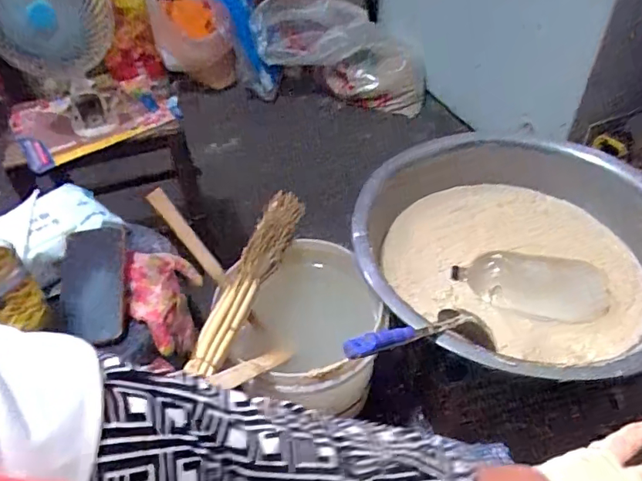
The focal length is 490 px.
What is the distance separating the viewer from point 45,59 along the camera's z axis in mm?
1095

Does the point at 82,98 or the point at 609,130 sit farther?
the point at 609,130

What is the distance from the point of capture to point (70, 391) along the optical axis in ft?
0.711

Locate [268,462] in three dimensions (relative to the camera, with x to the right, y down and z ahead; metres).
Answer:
(-0.028, 0.118, 0.259)

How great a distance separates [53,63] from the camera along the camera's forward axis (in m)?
1.082

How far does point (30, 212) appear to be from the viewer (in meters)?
0.678

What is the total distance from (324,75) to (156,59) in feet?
2.372

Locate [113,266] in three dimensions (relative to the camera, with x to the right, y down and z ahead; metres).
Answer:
(-0.278, 0.034, 0.657)

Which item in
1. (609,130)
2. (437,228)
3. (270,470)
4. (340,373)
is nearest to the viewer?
(270,470)

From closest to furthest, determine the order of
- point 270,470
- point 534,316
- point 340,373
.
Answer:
point 270,470 < point 340,373 < point 534,316

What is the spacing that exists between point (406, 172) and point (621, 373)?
53.0 cm

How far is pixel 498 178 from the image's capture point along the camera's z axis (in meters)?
1.111

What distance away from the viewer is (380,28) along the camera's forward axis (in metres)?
1.625

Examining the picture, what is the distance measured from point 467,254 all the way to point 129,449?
0.742m

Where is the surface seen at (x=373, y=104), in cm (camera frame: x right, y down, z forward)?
(19.4, -50.5, 179.7)

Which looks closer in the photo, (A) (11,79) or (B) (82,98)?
(B) (82,98)

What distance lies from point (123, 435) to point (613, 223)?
1240 mm

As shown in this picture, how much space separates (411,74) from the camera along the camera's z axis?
5.775 feet

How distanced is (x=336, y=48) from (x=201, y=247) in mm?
1221

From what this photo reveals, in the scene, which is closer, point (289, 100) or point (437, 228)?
point (437, 228)

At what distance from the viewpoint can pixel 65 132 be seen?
0.977 metres

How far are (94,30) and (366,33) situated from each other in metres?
0.947

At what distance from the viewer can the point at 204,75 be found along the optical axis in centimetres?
196.0
